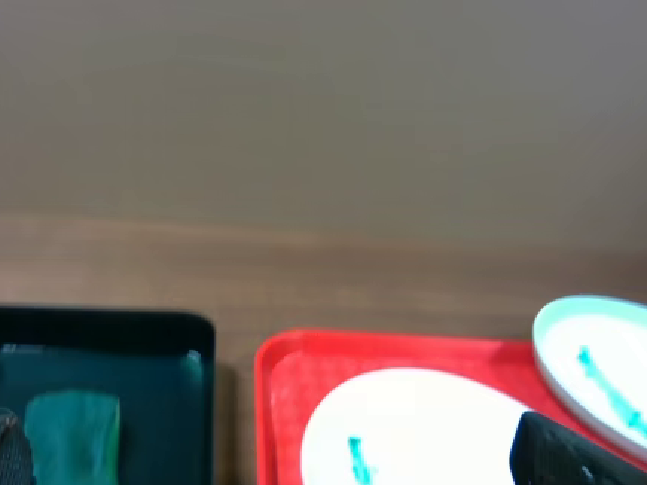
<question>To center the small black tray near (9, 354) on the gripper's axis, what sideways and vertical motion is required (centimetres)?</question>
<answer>left by 19.7, down by 14.3</answer>
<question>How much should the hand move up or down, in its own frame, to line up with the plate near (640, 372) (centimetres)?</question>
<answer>down by 18.6</answer>
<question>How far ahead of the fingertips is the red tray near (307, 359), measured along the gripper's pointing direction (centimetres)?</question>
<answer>25.1</answer>
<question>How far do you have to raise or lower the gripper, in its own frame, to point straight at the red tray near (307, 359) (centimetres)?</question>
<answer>down by 16.7</answer>
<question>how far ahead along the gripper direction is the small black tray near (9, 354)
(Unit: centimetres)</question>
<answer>22.3</answer>
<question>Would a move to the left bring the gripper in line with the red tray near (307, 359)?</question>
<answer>no</answer>
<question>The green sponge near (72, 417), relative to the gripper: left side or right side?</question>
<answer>left</answer>
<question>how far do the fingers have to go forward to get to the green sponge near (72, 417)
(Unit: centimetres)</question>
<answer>14.1</answer>
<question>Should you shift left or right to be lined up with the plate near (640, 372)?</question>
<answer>right</answer>
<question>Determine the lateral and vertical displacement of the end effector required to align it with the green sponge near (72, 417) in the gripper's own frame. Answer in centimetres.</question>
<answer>left by 11.6, down by 12.7</answer>
